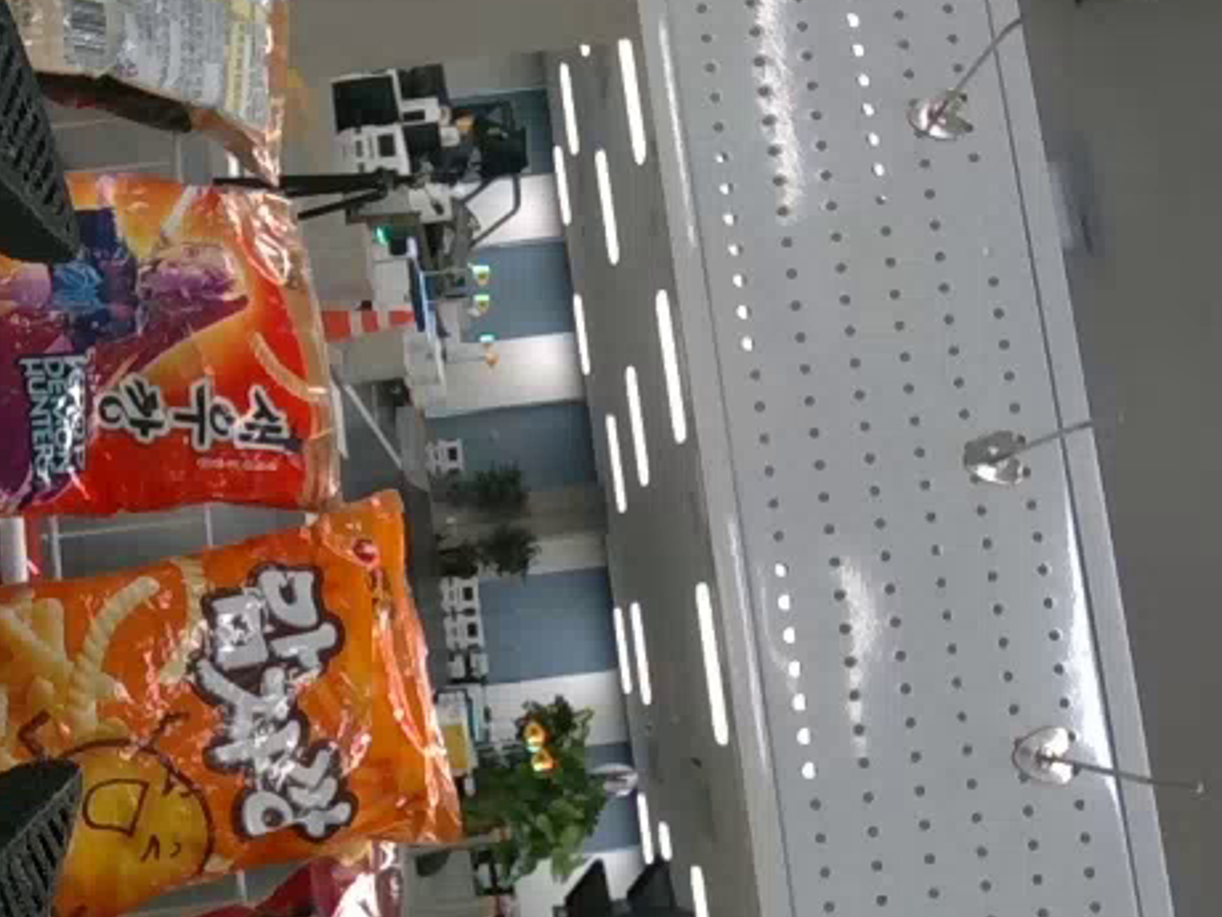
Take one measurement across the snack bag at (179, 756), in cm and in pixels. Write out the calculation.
True size ≈ 13.2 cm
Edge pixels: (143, 570), (203, 875)
Apparent size = sqrt((203 - 143)^2 + (875 - 570)^2) = 311 px
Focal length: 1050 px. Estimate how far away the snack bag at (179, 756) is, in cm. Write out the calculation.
Depth = focal length * true size / apparent size = 1050 * 13.2 / 311 = 44.6 cm
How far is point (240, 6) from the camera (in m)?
0.50
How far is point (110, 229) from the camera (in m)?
0.46
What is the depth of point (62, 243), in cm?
15.5
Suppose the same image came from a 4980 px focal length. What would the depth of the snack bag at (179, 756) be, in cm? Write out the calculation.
Depth = focal length * true size / apparent size = 4980 * 13.2 / 311 = 211.4 cm
